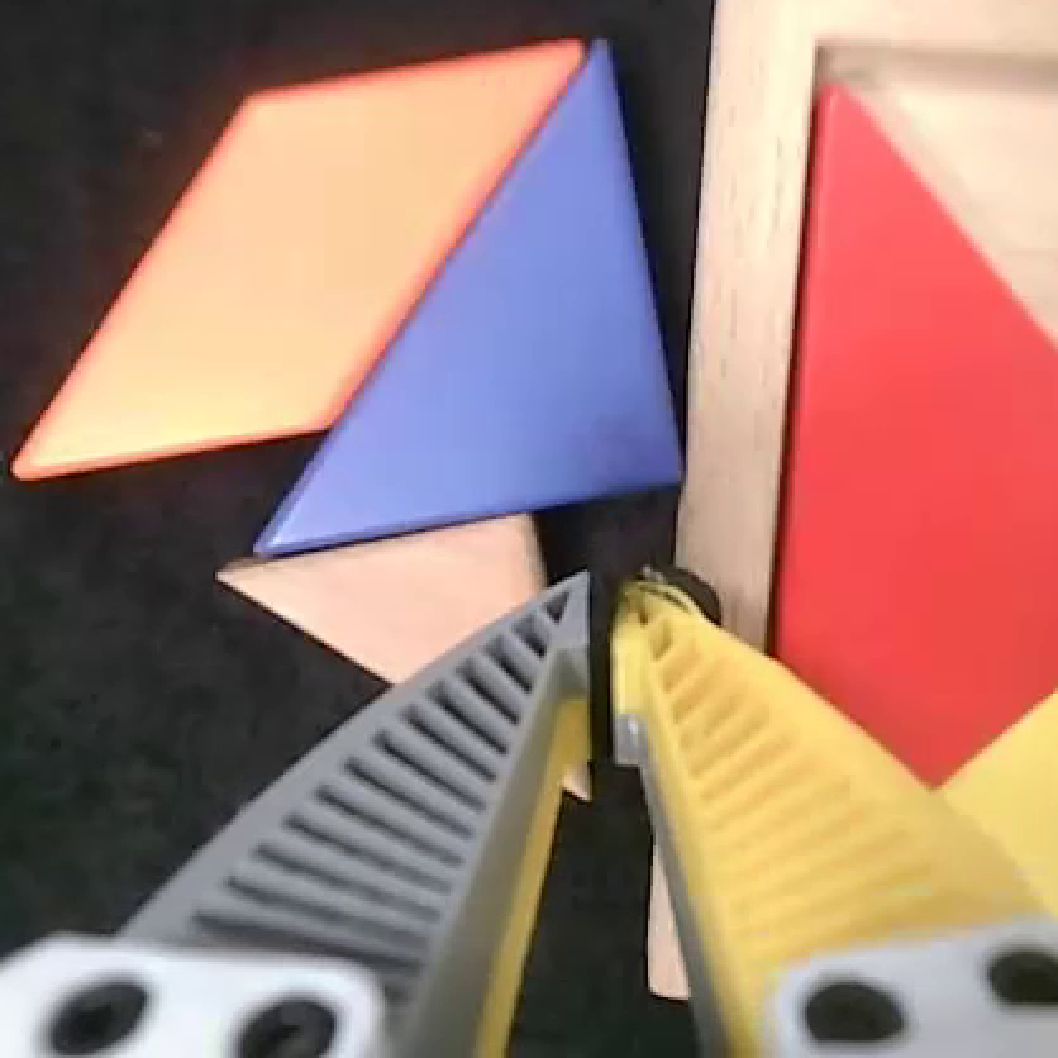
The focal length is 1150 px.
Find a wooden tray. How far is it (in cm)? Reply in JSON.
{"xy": [753, 224], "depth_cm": 12.2}
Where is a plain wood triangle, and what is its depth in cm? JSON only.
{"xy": [398, 596], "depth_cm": 12.3}
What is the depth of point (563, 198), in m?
0.12
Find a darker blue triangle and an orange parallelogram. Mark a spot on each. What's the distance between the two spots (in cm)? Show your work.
Darker blue triangle: pixel (512, 363), depth ≈ 11.8 cm
Orange parallelogram: pixel (297, 249), depth ≈ 11.6 cm
Gap across the image ≈ 2.4 cm
Depth gap = 11.8 − 11.6 = 0.2 cm
Distance = √(gap across the image² + depth gap²) = √(2.4² + 0.2²) = 2.4 cm
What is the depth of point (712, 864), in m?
0.09
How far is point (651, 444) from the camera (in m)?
0.12
